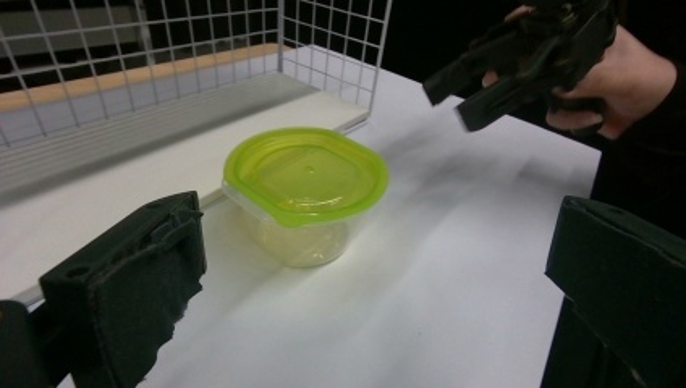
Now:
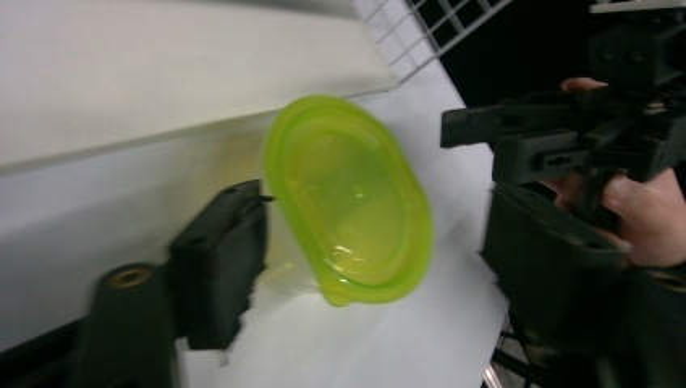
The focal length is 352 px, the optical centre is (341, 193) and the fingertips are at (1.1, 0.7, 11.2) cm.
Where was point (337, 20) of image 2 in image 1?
[302, 98]
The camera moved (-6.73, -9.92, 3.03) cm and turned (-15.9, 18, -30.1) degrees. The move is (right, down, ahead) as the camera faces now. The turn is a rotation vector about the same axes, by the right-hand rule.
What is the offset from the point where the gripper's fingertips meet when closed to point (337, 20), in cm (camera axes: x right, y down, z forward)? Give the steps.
In image 1: (302, 98)
Lens distortion: small
Without the rotation = (302, 98) rotated by (15.9, -18, 30.1) degrees = (269, -66)
Shift in y = -66 - 20 = -86 px
Pixels from centre = -66 - 193 = -259 px
Depth = (focal length · move down - pixels from centre · move ahead) / shift = (352 · (-9.92) - (-259) · 3.03) / (-86) = (-3491.84 - (-784.77)) / (-86) = -2707.07 / (-86) = 31.5 cm
Right of the camera ≈ -0.4 cm
Down from the camera ≈ -15.6 cm
Offset = (right, down, depth) - fingertips = (-0.4, -15.6, 31.5) - (1.1, 0.7, 11.2) = (-1.5, -16.3, 20.3) cm
Would the fingertips close on that exact spot? no
